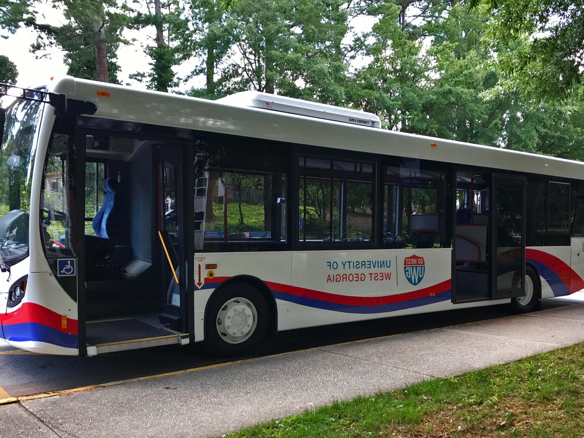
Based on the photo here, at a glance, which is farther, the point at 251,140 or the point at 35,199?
the point at 251,140

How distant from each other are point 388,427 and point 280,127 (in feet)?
13.5

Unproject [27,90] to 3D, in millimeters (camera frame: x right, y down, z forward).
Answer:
(-2575, -1257, 5331)

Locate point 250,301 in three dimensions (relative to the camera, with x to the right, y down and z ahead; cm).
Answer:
(-52, 103, 680)

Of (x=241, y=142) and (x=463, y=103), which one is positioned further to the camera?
(x=463, y=103)

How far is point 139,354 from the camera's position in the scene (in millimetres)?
7027

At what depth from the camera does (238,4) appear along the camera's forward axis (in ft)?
26.9

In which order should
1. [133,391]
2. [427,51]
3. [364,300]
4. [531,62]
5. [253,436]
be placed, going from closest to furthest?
[253,436] < [133,391] < [364,300] < [531,62] < [427,51]

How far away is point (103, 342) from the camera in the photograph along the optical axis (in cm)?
573

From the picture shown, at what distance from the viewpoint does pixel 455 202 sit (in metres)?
9.22

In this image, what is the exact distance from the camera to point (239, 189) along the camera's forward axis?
672cm

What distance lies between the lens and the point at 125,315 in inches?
286

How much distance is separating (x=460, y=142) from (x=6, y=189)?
710 cm

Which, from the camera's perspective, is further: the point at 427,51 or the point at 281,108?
the point at 427,51

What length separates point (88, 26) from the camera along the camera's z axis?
17841mm

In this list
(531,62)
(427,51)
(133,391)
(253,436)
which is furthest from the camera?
(427,51)

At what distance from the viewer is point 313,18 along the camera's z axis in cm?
1861

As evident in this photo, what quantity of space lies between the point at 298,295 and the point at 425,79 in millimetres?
17519

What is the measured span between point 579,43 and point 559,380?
20.6 feet

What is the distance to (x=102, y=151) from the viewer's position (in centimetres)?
767

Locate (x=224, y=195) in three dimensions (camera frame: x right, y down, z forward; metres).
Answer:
(-0.81, -0.29, 6.59)

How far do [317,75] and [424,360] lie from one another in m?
12.6

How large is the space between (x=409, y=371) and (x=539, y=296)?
6005 mm
